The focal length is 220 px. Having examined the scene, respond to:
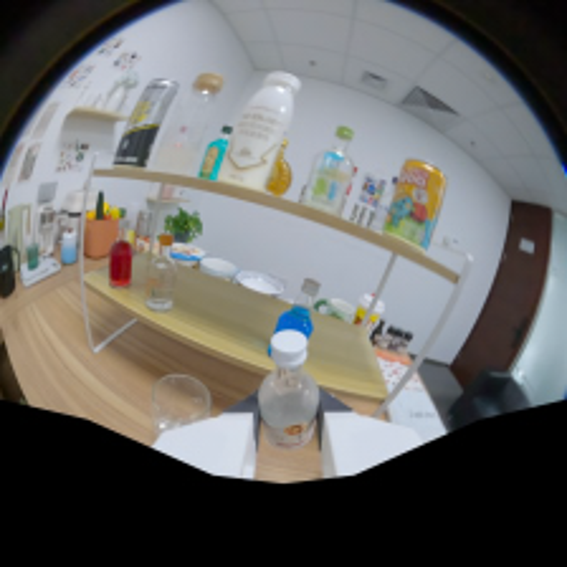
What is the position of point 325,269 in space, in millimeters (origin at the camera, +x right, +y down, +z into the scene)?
(390, -145, 2045)

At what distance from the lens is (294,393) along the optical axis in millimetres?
97

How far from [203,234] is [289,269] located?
3.047 feet

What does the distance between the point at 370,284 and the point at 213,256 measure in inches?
61.82

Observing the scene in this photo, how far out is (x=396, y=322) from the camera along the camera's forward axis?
2123 millimetres

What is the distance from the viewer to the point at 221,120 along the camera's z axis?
1.568 meters

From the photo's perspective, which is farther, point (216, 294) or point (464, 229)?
point (464, 229)

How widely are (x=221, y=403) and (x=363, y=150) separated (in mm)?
2124

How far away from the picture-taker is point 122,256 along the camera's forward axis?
0.242 meters

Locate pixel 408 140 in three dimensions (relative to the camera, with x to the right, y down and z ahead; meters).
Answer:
(1.226, -1.420, 1.539)

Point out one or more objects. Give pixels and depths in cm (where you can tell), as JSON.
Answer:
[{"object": "upright white-capped bottle", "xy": [289, 393], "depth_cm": 9.7}, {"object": "empty glass", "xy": [180, 403]}]

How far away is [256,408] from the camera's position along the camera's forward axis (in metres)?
0.105

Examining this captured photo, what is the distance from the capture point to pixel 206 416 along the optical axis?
170mm

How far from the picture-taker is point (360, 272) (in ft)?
6.593

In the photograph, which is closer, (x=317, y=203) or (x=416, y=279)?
(x=317, y=203)

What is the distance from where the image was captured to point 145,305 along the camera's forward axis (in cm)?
25.3

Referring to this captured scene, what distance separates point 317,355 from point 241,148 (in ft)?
0.851
